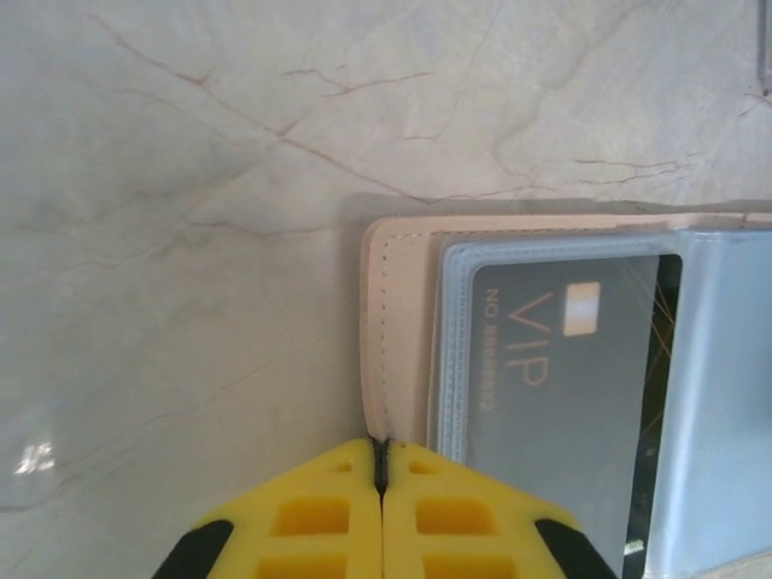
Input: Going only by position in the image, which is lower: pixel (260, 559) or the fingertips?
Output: In the image, pixel (260, 559) appears lower than the fingertips.
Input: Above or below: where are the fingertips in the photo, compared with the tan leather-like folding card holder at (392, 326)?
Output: The fingertips appear below the tan leather-like folding card holder at (392, 326) in the photo.
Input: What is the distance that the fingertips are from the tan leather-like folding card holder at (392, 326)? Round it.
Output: I estimate 3 cm.
